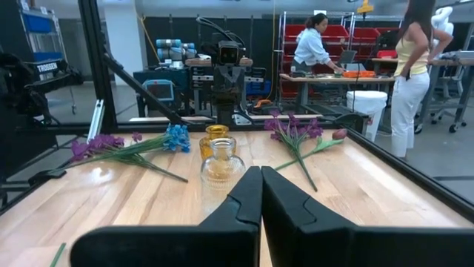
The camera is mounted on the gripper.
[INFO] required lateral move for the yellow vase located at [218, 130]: left
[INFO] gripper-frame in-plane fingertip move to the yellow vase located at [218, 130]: 5 cm to the left; 10 cm down
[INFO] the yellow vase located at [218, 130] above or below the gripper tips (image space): above
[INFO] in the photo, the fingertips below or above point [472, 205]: above
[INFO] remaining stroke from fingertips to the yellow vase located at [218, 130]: 33 cm
